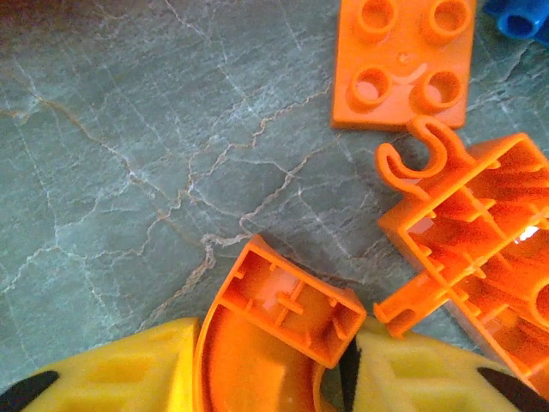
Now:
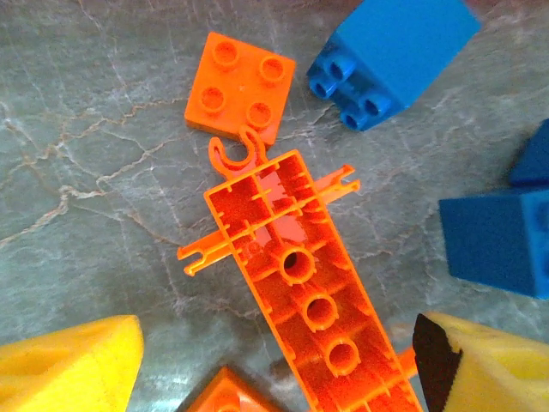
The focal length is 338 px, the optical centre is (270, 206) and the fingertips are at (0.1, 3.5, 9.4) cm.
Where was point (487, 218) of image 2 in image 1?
out of view
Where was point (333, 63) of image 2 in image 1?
out of view
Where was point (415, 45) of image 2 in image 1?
out of view
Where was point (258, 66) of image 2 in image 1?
[427, 19]
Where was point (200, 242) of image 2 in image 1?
[403, 293]
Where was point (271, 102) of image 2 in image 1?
[451, 67]
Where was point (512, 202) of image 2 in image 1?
out of view
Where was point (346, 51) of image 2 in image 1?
out of view
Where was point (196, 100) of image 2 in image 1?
[345, 93]
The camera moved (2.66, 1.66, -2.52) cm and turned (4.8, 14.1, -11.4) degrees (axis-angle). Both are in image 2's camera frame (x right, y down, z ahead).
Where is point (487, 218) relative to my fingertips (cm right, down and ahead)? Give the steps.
Match in image 1: out of view, so can't triangulate
Estimated depth ≈ 11.3 cm
Right of the camera = (x - centre x) · depth / focal length = (487 - 270) · 11.3 / 338 = 7.3 cm
Down from the camera = (y - centre y) · depth / focal length = (218 - 206) · 11.3 / 338 = 0.4 cm
From the fingertips = (right, down, depth) - fingertips = (7.3, 0.4, 11.3) - (0.1, 3.5, 9.4) = (7.2, -3.1, 1.9) cm
Between the fingers? no
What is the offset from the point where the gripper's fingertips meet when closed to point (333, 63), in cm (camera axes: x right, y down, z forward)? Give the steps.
Match in image 1: out of view, so can't triangulate
Estimated depth ≈ 10.5 cm
Right of the camera = (x - centre x) · depth / focal length = (333 - 270) · 10.5 / 338 = 2.0 cm
Down from the camera = (y - centre y) · depth / focal length = (63 - 206) · 10.5 / 338 = -4.4 cm
From the fingertips = (right, down, depth) - fingertips = (2.0, -4.4, 10.5) - (0.1, 3.5, 9.4) = (1.9, -7.9, 1.1) cm
Between the fingers? no
